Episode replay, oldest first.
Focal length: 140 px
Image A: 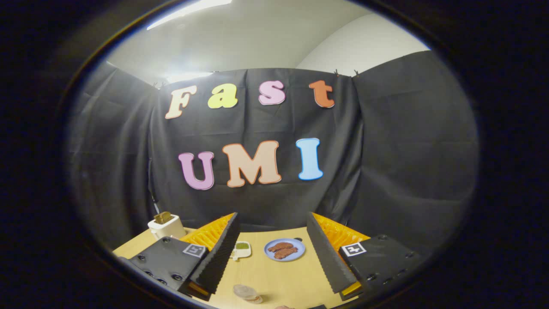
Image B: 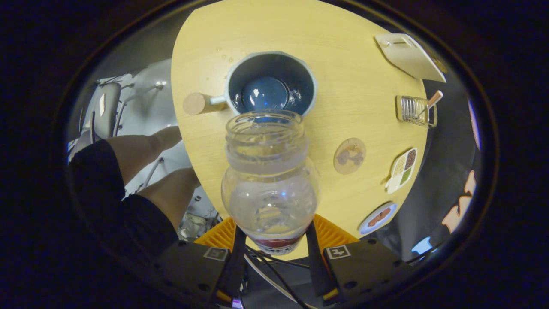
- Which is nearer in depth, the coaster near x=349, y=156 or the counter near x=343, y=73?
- the counter
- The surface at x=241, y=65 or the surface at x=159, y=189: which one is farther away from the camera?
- the surface at x=159, y=189
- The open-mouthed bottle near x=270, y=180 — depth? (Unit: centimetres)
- 7.5 cm
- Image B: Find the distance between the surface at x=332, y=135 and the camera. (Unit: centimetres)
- 24.7 cm
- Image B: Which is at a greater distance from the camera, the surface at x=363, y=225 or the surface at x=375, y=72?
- the surface at x=363, y=225
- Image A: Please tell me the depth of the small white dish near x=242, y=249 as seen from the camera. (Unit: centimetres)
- 55.2 cm
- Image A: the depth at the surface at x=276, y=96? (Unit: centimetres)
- 93.3 cm
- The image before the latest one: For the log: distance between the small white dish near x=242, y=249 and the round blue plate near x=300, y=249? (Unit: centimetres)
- 28.7 cm
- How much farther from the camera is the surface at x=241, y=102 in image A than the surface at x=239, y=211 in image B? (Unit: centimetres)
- 82.1 cm
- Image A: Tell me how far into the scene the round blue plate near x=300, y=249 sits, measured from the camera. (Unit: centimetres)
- 54.8 cm
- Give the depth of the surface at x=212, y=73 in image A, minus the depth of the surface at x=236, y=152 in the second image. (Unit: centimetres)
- 81.4 cm
